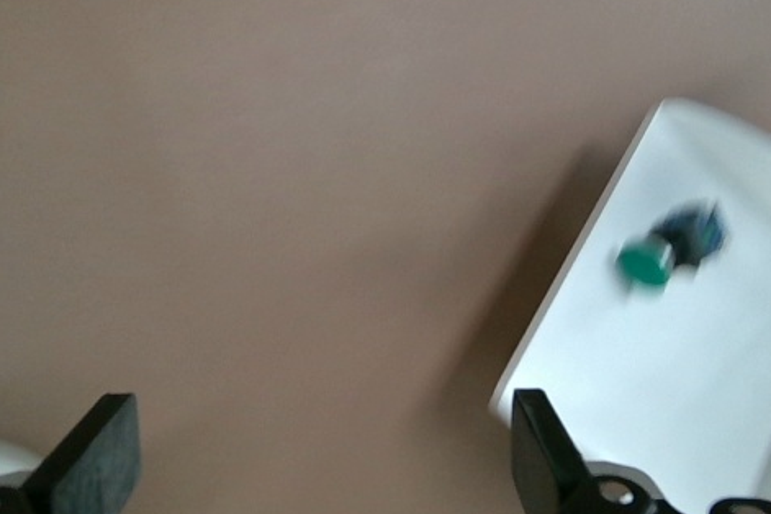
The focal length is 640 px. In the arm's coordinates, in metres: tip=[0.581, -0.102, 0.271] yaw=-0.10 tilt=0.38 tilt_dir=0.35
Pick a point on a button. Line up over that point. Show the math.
Button: pixel (665, 251)
Going straight down, the gripper lands at: (213, 290)
Gap right in the image ≈ 0.305 m
Gap up in the image ≈ 0.019 m
Image right, in the arm's axes = (cos(yaw), sin(yaw)) = (cos(-0.10), sin(-0.10)) = (0.995, -0.100)
Image up, in the arm's axes = (-sin(yaw), cos(yaw)) = (0.100, 0.995)
Move = gap right × image right + gap up × image up = 0.305 × (0.995, -0.100) + 0.019 × (0.100, 0.995) = (0.305, -0.012) m
New position = tip + move = (0.581, -0.102) + (0.305, -0.012) = (0.886, -0.114) m
Distance to move = √(0.305² + (-0.012)²) = 0.305 m
Lined up to begin with (within 0.02 m)? 0.305 ≥ 0.02, so no
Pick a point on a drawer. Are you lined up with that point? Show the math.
Drawer: pixel (724, 341)
Going straight down, the gripper lands at: (213, 290)
Gap right in the image ≈ 0.385 m
Gap up in the image ≈ -0.056 m
Image right, in the arm's axes = (cos(yaw), sin(yaw)) = (cos(-0.10), sin(-0.10)) = (0.995, -0.100)
Image up, in the arm's axes = (-sin(yaw), cos(yaw)) = (0.100, 0.995)
Move = gap right × image right + gap up × image up = 0.385 × (0.995, -0.100) + (-0.056) × (0.100, 0.995) = (0.377, -0.094) m
New position = tip + move = (0.581, -0.102) + (0.377, -0.094) = (0.958, -0.196) m
Distance to move = √(0.377² + (-0.094)²) = 0.389 m
Lined up (within 0.02 m)? 0.389 ≥ 0.02, so no
